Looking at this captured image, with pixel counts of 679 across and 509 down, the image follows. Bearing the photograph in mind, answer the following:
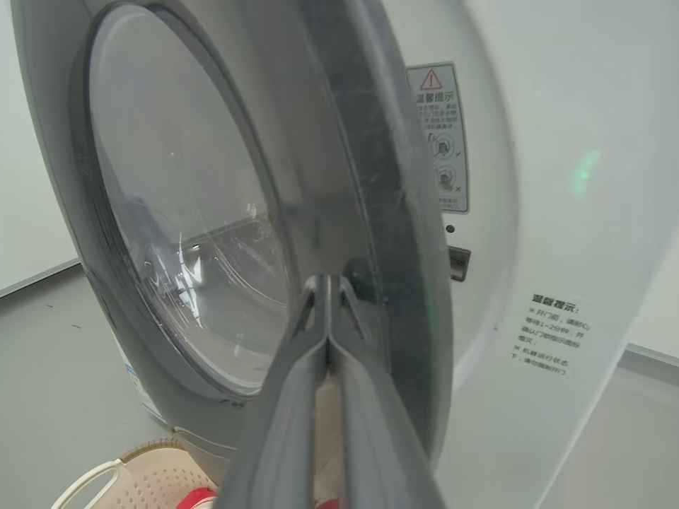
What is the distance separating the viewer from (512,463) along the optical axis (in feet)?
0.76

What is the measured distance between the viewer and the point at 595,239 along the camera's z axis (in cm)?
16.3

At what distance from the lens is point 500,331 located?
0.21 m

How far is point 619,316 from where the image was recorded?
0.554 feet

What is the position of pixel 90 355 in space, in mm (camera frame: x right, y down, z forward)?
(-575, 232, 743)

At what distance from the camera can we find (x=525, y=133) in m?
0.17

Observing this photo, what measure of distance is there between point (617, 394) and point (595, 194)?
0.76 meters

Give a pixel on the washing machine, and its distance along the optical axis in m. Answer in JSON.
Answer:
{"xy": [534, 213], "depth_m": 0.182}

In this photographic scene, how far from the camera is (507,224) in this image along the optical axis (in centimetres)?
19.5

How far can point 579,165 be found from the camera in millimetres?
156

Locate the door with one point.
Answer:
(187, 233)

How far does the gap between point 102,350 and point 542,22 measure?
93.5 cm

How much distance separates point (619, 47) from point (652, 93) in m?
0.02

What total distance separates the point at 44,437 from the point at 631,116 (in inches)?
33.18

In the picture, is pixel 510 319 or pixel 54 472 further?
pixel 54 472

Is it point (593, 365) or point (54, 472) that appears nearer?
point (593, 365)

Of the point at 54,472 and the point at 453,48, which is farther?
the point at 54,472

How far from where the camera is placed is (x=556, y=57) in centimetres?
15.0

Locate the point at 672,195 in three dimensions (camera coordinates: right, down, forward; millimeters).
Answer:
(132, -23, 144)
